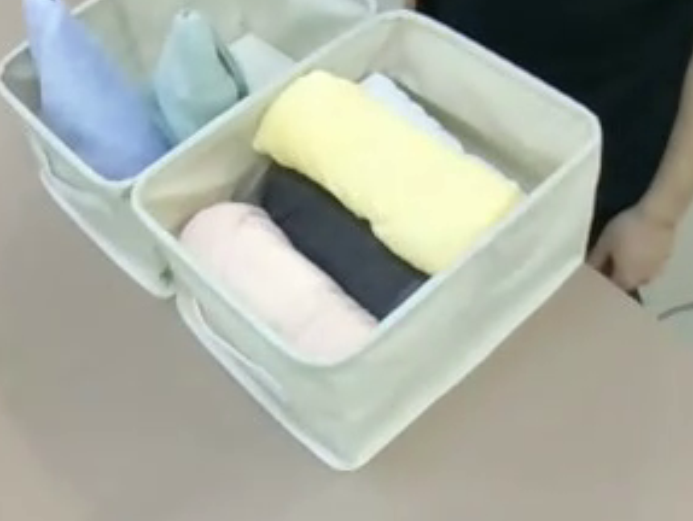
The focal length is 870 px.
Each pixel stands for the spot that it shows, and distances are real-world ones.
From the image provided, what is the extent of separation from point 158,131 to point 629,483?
469mm

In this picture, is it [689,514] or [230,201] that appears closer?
[689,514]

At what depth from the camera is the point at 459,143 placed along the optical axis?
723mm

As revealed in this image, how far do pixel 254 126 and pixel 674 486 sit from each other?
1.344 feet

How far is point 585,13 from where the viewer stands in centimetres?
72.9

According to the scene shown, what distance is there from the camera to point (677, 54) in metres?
0.744

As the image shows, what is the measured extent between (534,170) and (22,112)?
1.343ft

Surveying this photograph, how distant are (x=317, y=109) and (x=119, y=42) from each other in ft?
0.856

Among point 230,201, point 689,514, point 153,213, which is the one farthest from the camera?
point 230,201

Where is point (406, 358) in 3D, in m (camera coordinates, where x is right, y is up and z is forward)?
(0.039, -0.063, 0.562)

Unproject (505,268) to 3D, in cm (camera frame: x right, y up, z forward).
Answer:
(10.9, -0.5, 59.3)

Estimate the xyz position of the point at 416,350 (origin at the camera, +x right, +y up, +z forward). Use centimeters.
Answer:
(4.6, -5.8, 56.8)

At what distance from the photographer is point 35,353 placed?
702mm

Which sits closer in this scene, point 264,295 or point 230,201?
point 264,295

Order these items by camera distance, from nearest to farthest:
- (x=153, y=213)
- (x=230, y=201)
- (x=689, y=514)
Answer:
(x=689, y=514) < (x=153, y=213) < (x=230, y=201)

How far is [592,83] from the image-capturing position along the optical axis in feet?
2.550

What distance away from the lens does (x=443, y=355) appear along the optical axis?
60.6 centimetres

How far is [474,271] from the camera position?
558 millimetres

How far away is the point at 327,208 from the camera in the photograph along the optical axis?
0.666 metres

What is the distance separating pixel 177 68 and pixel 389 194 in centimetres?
19.3

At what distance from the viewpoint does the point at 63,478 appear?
63.4cm

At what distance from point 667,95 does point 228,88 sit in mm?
406

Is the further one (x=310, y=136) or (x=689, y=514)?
(x=310, y=136)
